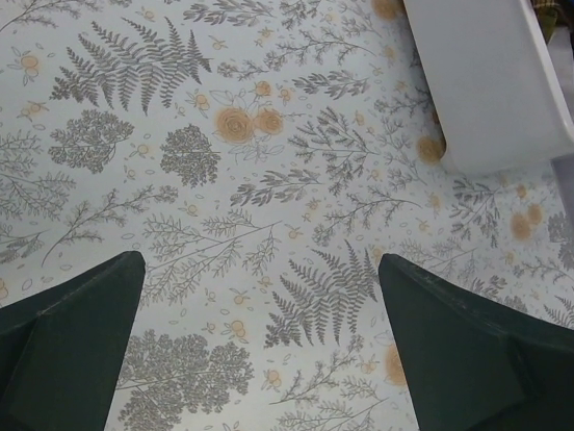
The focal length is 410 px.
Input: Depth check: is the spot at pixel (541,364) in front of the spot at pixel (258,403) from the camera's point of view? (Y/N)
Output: Y
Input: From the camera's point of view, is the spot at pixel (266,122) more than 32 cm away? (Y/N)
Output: Y
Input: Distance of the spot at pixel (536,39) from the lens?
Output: About 38.4 cm from the camera.
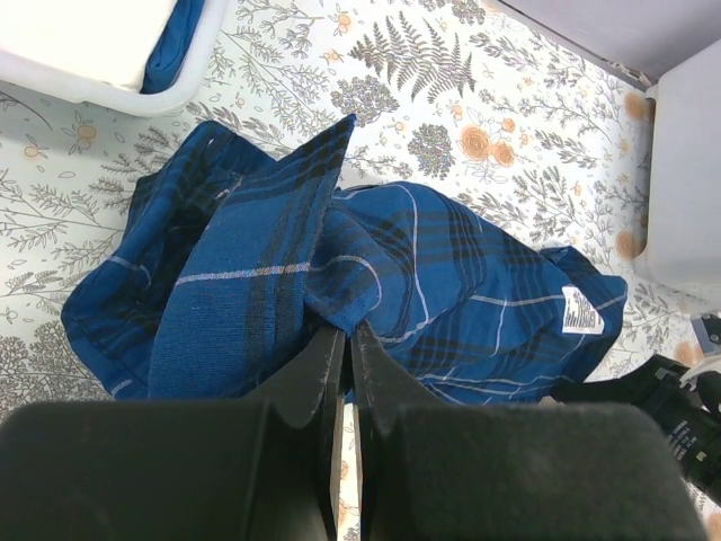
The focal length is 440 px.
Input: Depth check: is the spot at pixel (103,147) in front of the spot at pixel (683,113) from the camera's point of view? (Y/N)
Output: Y
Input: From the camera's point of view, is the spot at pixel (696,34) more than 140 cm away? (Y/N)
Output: N
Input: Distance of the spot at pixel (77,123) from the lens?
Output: About 35.2 cm from the camera.
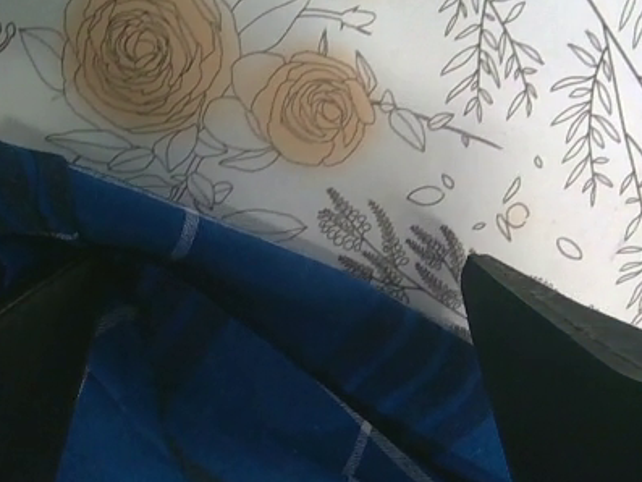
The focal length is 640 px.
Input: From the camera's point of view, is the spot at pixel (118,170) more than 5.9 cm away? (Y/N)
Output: Y
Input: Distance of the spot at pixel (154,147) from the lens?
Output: About 14.6 cm from the camera.
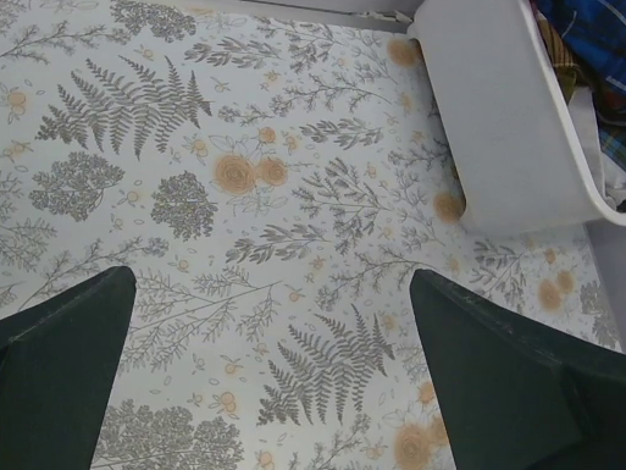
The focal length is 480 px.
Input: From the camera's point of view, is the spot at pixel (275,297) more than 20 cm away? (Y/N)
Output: Y
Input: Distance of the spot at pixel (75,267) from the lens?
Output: About 36.1 cm from the camera.
